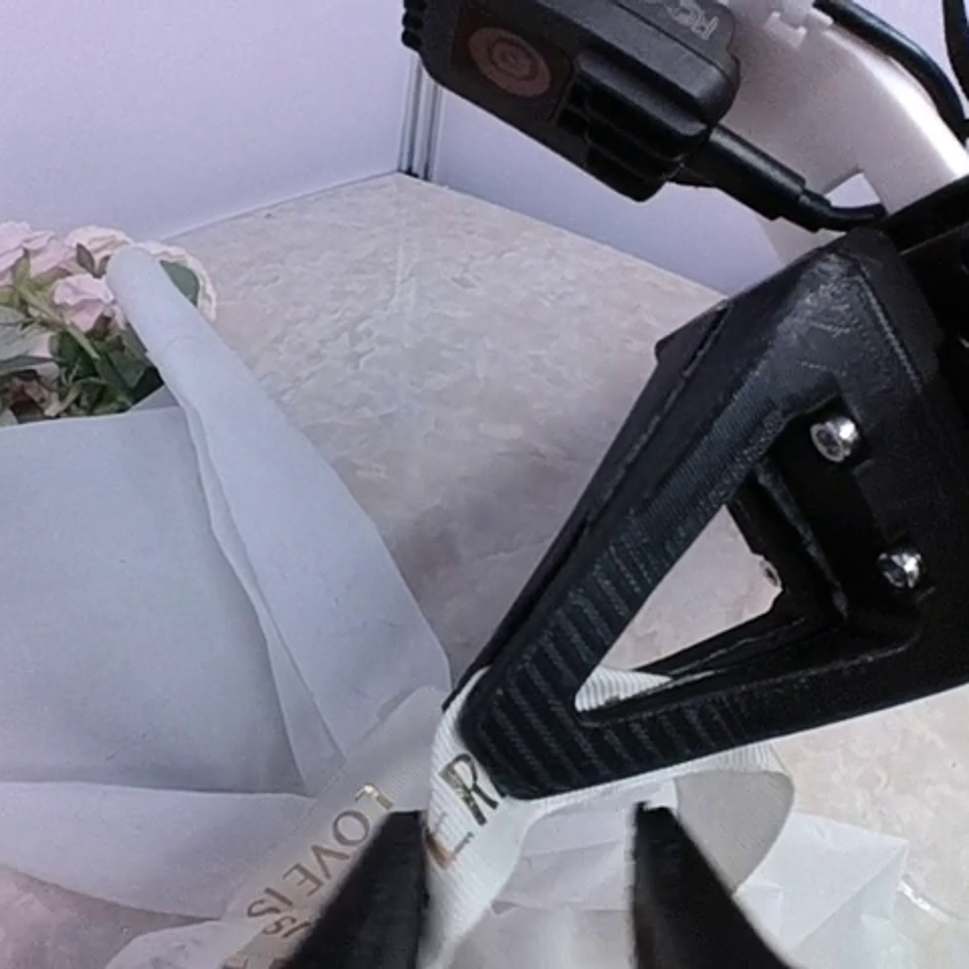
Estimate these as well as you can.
<question>Can the camera see the paper right now?</question>
<answer>yes</answer>
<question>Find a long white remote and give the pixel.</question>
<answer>No long white remote in view, so I can't say.</answer>
